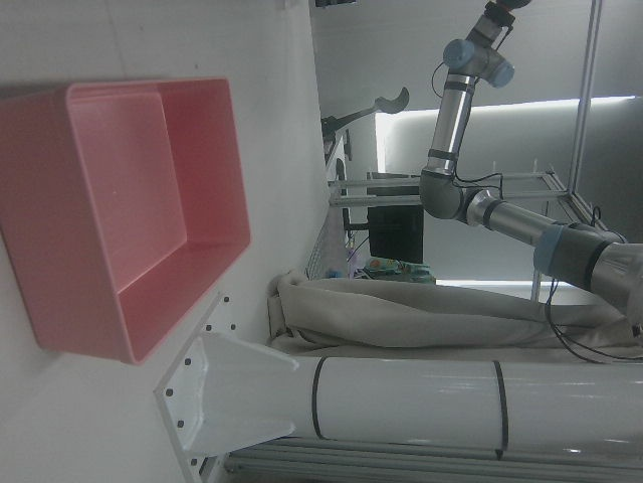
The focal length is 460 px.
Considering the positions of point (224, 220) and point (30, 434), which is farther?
point (224, 220)

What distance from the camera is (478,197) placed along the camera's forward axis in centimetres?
123.3

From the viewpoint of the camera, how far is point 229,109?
2.026ft

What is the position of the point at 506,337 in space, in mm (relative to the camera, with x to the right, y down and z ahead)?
(379, 198, 955)

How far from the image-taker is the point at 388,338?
0.974 metres

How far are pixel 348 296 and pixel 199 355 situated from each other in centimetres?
42.0

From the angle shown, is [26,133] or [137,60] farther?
[137,60]

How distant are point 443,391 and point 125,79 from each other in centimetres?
57.7

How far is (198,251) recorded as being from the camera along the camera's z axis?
2.152 feet

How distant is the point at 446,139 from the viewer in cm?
126.9

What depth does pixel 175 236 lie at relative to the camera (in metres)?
0.660

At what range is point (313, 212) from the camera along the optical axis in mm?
1554

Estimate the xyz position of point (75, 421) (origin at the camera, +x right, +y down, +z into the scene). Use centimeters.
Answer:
(-24.7, 18.0, 46.2)

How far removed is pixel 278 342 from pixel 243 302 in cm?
20.0

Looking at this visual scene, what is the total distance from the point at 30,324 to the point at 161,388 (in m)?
0.232

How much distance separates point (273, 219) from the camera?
111.0cm

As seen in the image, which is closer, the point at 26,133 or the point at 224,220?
the point at 26,133

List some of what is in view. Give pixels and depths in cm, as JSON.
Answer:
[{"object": "basket", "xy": [132, 222], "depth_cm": 56.7}]
